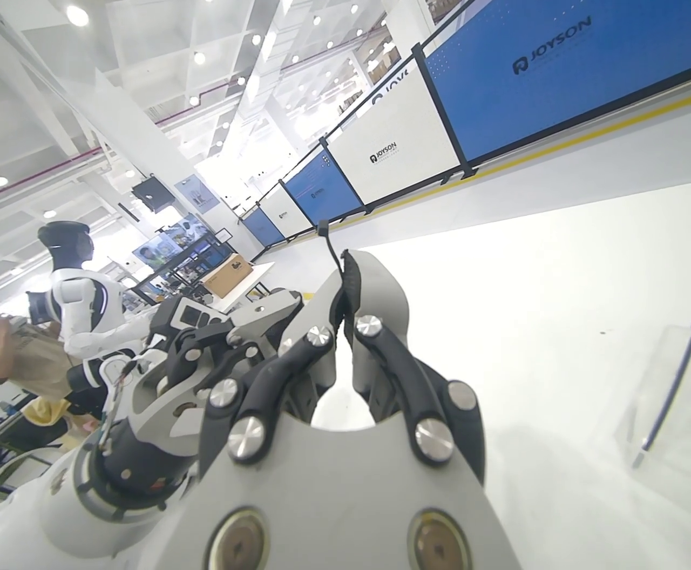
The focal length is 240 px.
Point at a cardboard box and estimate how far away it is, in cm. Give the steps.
Location: (234, 270)
Endpoints: (210, 290), (244, 259)
Span in the image = sqrt((244 - 210)^2 + (290 - 259)^2) = 46 px
Actual span: about 29.4 cm
Depth = focal length * actual span / span in the image = 240 * 29.4 / 46 = 153.4 cm
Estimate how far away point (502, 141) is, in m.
1.871
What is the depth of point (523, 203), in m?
1.449
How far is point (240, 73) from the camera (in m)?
4.616
